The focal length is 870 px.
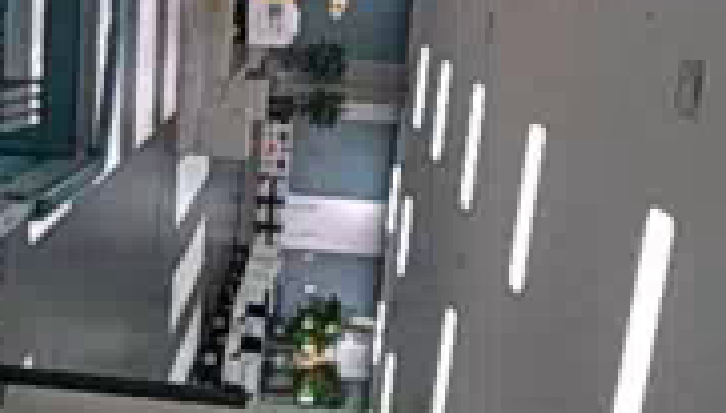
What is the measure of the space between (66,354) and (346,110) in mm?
8202

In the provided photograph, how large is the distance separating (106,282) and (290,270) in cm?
745.5

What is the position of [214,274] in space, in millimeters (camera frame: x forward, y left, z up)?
(9803, 1705, -776)

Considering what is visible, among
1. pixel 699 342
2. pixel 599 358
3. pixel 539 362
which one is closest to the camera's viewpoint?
pixel 699 342

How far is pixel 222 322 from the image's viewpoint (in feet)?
32.759

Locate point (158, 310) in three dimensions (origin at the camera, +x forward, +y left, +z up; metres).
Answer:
(6.349, 1.526, -0.779)

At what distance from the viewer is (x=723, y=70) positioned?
3.912 metres

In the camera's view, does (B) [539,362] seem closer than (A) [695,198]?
No

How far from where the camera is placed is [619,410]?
179.36 inches

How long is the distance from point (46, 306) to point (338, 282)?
8492mm

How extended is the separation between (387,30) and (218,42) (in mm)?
4080

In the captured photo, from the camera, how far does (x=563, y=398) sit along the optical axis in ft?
18.197

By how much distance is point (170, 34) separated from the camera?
5.773 m

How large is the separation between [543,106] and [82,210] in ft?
12.503

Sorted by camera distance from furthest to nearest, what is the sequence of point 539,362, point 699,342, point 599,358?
1. point 539,362
2. point 599,358
3. point 699,342

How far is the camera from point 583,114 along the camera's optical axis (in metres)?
5.695

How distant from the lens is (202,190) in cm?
820.4

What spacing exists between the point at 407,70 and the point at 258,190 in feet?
8.325

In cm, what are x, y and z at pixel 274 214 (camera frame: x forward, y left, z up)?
(1184.3, 123.4, -10.7)

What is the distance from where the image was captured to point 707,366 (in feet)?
12.554

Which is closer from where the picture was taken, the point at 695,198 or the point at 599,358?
the point at 695,198

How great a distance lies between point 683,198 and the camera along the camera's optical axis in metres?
4.175
